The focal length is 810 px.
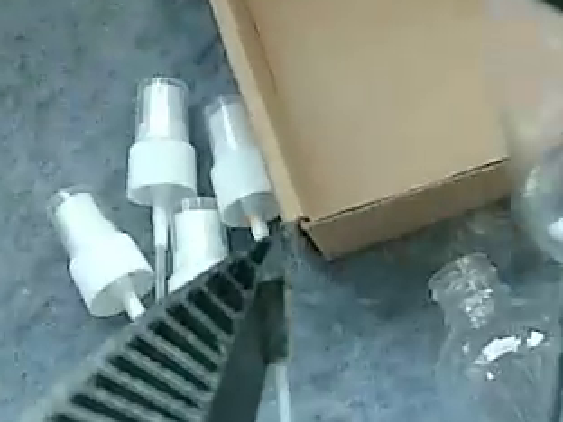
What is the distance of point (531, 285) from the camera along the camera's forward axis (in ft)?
0.80

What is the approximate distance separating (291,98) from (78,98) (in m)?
0.08

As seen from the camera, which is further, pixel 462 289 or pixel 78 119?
pixel 78 119

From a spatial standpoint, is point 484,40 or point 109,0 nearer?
point 484,40

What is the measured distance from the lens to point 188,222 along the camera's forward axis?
0.857ft

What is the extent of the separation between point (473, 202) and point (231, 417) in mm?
149

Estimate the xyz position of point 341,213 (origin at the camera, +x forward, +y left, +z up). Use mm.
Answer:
(225, -17, -1)

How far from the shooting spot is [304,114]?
0.910 ft

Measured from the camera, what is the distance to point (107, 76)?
0.998 feet

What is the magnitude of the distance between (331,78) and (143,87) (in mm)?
71

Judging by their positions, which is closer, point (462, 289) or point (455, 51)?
point (462, 289)

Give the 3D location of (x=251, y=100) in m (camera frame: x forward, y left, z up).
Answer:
(0.238, 0.009, 0.033)

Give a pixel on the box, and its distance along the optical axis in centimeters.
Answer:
[365,47], 28.0 centimeters

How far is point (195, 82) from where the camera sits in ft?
0.96

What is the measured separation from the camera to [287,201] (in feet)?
0.73

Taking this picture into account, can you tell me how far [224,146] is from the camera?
0.866 ft

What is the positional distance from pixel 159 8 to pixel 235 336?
0.728ft

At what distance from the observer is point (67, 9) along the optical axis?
0.32m
